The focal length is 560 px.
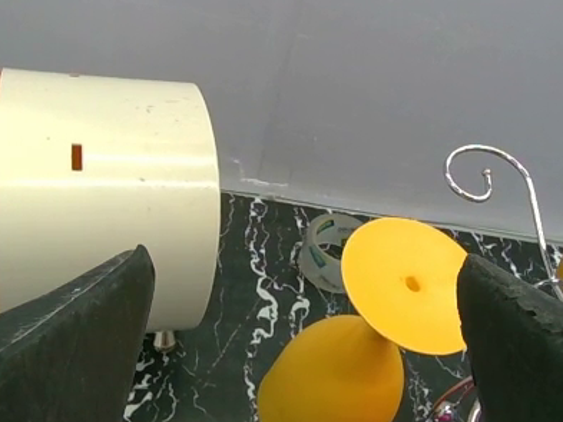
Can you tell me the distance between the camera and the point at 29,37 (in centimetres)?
67.5

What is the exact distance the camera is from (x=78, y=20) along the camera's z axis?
66.1cm

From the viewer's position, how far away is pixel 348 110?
74.6 cm

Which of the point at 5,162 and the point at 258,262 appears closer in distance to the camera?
the point at 5,162

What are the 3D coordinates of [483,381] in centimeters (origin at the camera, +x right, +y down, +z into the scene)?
(4.5, 3.8, 12.5)

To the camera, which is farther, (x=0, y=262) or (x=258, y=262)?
(x=258, y=262)

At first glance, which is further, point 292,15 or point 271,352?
point 292,15

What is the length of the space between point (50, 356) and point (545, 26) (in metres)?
0.723

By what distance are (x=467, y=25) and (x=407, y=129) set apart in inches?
6.31

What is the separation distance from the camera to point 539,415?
0.095m

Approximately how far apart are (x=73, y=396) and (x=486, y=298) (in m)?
0.087

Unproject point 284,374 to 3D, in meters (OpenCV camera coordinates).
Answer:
(0.002, 0.097, 0.336)

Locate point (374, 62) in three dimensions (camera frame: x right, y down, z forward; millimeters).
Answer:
(118, -188, 700)

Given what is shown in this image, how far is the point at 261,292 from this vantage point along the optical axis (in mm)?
672

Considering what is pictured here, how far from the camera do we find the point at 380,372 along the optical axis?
303 mm

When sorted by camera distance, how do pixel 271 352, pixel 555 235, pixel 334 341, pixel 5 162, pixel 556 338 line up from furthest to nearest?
pixel 555 235
pixel 271 352
pixel 5 162
pixel 334 341
pixel 556 338

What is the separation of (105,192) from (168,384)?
235mm

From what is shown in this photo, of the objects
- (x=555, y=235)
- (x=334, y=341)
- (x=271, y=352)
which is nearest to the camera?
(x=334, y=341)

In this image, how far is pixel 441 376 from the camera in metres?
0.635

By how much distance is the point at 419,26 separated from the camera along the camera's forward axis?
66.8cm

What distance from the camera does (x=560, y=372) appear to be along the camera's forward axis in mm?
86

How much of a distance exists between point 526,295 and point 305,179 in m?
0.715

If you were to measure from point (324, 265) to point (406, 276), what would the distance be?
413mm
